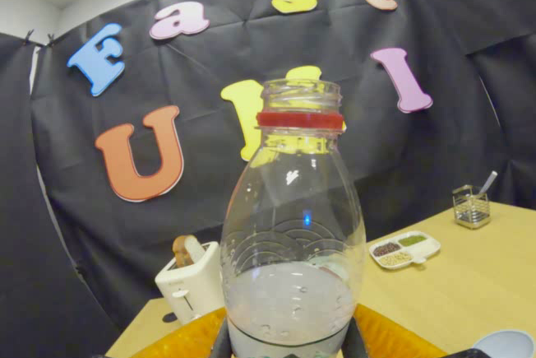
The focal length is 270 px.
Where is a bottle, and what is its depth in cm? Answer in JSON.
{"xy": [293, 232], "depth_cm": 9.1}
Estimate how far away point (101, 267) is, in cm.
78.8
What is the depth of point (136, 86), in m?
0.66
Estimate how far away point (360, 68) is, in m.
0.69
